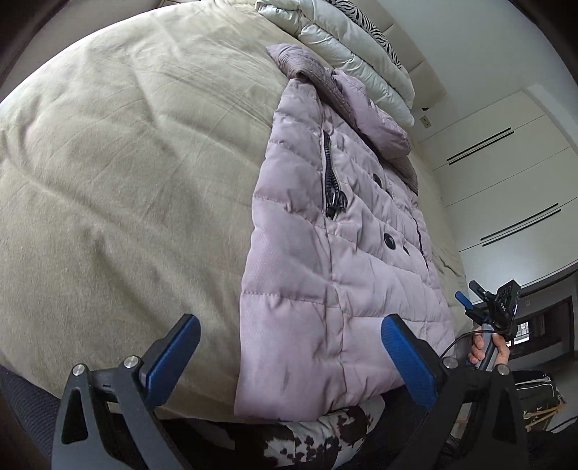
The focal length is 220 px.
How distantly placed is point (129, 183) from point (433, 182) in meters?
1.413

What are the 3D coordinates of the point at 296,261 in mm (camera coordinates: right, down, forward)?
(4, 7, 146)

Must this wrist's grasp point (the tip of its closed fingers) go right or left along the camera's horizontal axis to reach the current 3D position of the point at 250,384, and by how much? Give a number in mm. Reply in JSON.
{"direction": "left", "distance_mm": 22}

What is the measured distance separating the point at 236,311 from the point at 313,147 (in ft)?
0.612

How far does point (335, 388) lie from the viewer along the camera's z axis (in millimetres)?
126

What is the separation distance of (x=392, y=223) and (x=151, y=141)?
13.10 inches

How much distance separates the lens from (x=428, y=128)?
1.860 m

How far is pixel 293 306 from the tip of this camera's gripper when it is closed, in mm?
3

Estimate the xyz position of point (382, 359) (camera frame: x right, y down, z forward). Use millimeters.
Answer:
(78, 93, 161)

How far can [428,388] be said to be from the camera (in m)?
0.055

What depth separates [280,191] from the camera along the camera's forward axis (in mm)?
165

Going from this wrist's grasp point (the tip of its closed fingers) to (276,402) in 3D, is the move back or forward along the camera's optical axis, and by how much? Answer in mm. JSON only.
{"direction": "back", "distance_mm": 25}

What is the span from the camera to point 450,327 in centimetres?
35.7

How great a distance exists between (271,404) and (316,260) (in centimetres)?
10.3

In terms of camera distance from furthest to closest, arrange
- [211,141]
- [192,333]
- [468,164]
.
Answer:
[468,164]
[211,141]
[192,333]

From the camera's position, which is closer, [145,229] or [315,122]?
[145,229]

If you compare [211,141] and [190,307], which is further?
[211,141]

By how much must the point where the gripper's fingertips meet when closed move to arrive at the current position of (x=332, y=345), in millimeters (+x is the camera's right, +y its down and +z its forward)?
(29, 30, 10)

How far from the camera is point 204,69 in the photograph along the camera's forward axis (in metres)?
0.178

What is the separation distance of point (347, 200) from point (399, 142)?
27.3 cm

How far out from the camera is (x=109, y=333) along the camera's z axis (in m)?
0.077

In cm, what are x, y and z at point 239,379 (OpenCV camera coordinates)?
(-3.0, 7.6, 11.2)

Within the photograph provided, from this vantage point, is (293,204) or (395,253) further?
(395,253)

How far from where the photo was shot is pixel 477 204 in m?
1.438

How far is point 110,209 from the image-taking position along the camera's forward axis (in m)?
0.095

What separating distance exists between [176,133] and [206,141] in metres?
0.027

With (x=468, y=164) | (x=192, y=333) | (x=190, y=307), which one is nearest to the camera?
(x=192, y=333)
